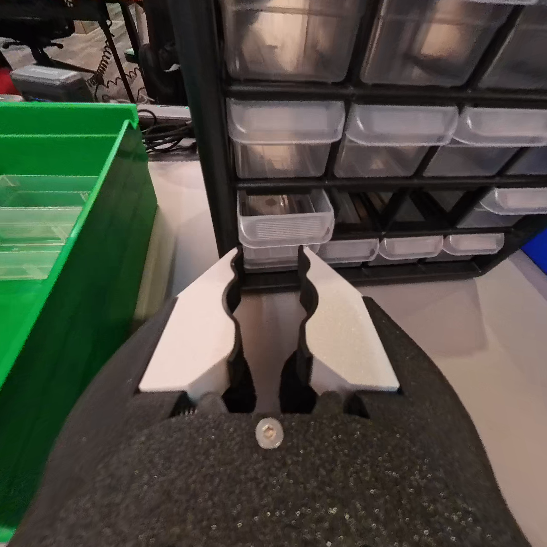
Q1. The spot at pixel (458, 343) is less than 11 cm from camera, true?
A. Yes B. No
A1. B.

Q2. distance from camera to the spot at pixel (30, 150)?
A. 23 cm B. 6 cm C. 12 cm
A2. A.

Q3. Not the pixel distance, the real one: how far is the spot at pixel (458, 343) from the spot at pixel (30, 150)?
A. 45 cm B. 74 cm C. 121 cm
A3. A.

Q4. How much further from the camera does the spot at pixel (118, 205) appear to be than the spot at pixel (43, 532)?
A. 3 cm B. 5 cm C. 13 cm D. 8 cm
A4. C.

